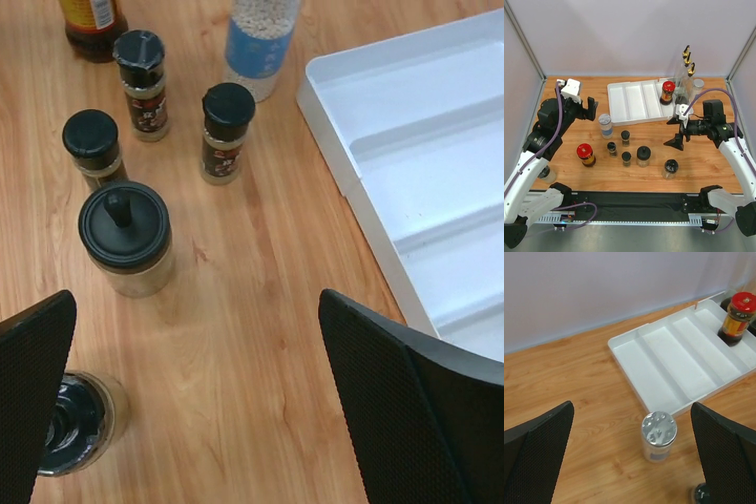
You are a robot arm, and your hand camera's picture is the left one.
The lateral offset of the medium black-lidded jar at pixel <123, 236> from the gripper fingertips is 2.0 in left.
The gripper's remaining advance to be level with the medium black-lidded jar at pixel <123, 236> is 4.0 in.
